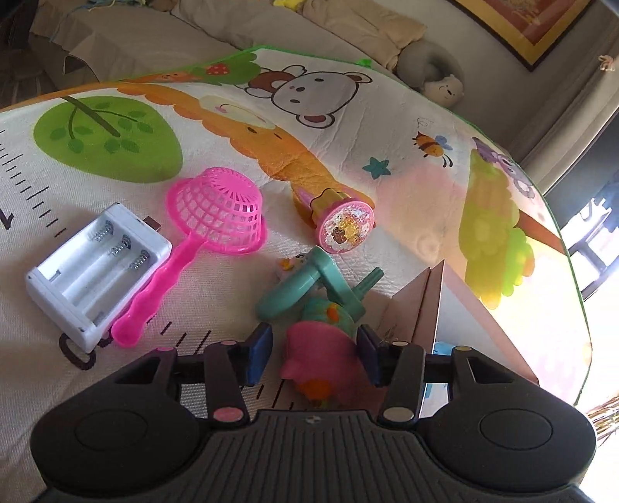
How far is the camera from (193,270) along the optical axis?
0.544 ft

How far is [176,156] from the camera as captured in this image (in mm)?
220

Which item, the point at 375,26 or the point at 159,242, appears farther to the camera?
the point at 375,26

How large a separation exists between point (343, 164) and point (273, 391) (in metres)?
0.39

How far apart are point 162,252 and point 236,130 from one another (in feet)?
0.75

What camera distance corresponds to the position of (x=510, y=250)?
37.3 cm

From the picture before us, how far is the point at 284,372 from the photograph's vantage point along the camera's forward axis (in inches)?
5.69

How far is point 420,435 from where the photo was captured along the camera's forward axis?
51 millimetres

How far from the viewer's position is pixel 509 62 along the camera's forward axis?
31.86 inches

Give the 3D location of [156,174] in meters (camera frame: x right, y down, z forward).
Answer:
(-0.122, -0.067, 0.194)

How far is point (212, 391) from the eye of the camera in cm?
6.4

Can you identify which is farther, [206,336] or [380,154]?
[380,154]

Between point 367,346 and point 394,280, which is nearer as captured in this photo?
point 367,346

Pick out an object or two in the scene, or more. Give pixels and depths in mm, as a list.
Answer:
- glittery round toy [346,228]: 251 mm
- teal toy [306,279]: 173 mm
- pink strainer [217,217]: 183 mm
- pink toy [321,356]: 140 mm
- white battery holder [97,267]: 120 mm
- pink box [433,306]: 176 mm

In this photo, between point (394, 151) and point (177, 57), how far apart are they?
0.62 metres

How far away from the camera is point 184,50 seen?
2.053 ft

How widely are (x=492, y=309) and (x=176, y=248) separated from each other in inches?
15.46

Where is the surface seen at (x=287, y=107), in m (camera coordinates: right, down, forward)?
(-0.052, -0.308, 0.520)
